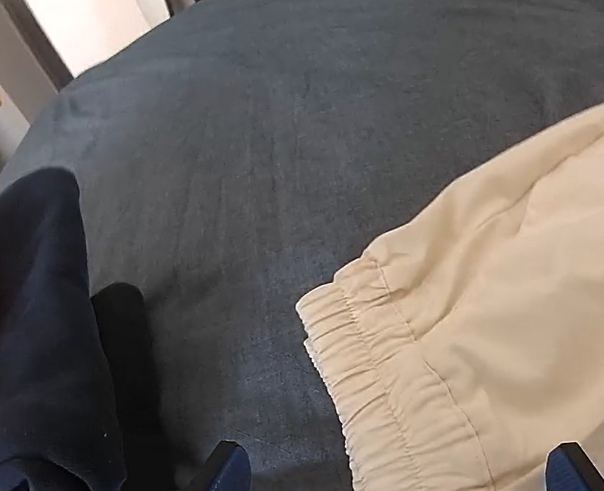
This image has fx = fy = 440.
Find the distance between the point at (x=417, y=151) and the dark blue-grey bedspread at (x=402, y=93). Tell me briefly.
~8.1cm
For the dark blue-grey bedspread at (x=402, y=93) and the point at (x=464, y=170), which is farther from the camera? Answer in a sentence.
My answer is the dark blue-grey bedspread at (x=402, y=93).
nearer the camera? the point at (x=409, y=160) or the point at (x=57, y=272)
Answer in a sentence.
The point at (x=57, y=272) is in front.
Find the depth of the point at (x=110, y=44). Tell me briefly.
Maybe 157.6cm.
Which object, the point at (x=86, y=82) or the point at (x=417, y=151), has more distance to the camera? Answer in a sentence.
It would be the point at (x=86, y=82).
i need the depth for the point at (x=397, y=274)
Answer in a sentence.
It's 18.7cm away.
